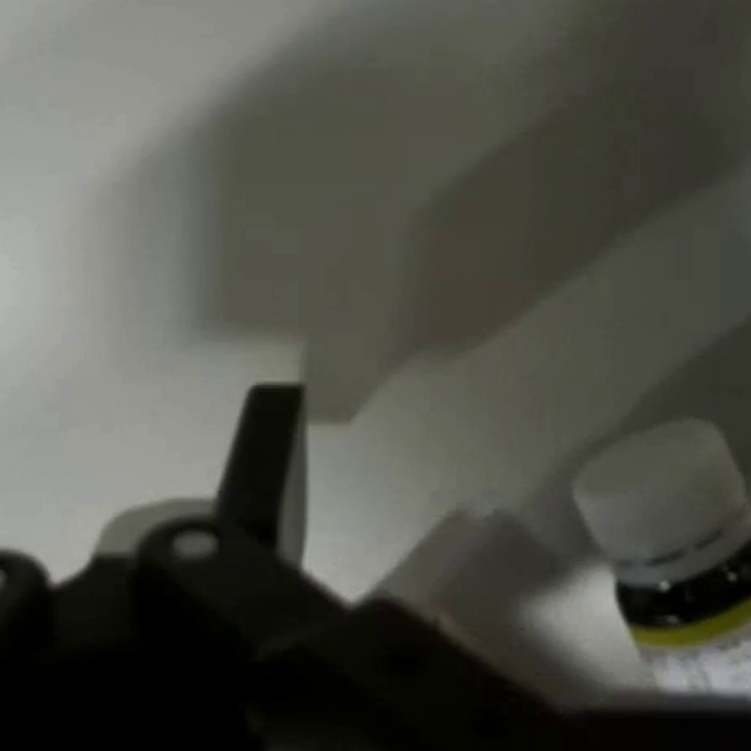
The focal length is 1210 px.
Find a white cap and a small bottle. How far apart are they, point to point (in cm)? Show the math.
White cap: at (662, 501), depth ≈ 15.7 cm
Small bottle: at (707, 603), depth ≈ 15.5 cm
Gap across the image ≈ 1.4 cm
Depth gap = 15.7 − 15.5 = 0.2 cm
Straight-line distance = √(gap across the image² + depth gap²) = √(1.4² + 0.2²) = 1.4 cm
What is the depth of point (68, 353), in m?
0.18
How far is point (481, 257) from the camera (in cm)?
17.4
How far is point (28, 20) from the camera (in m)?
0.17
